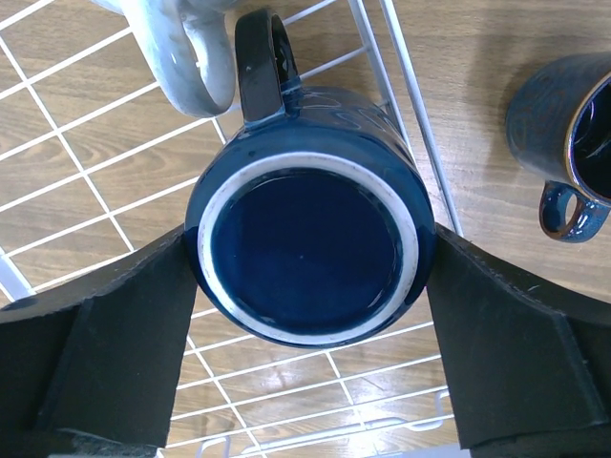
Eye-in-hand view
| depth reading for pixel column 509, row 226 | 9.5 inches |
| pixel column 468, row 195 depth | 9.4 inches |
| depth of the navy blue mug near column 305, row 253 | 4.7 inches |
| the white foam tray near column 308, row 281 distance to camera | can't see any white foam tray |
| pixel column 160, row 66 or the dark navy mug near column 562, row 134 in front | pixel column 160, row 66 |
